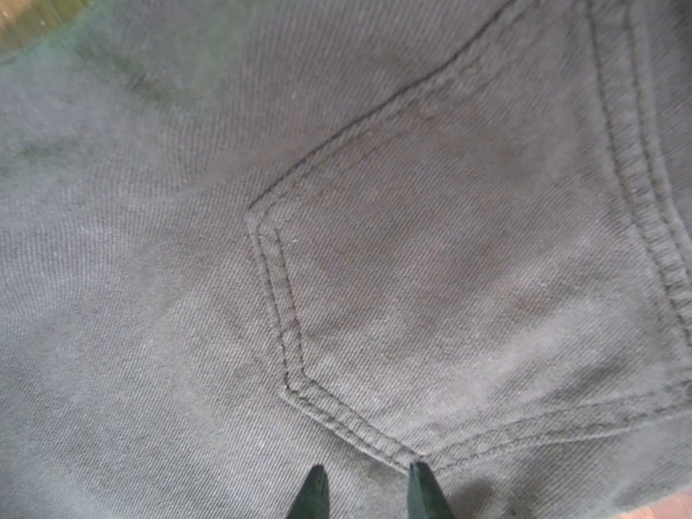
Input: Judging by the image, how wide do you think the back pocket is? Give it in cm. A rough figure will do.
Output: 13 cm.
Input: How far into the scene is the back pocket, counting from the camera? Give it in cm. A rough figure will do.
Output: 12 cm.
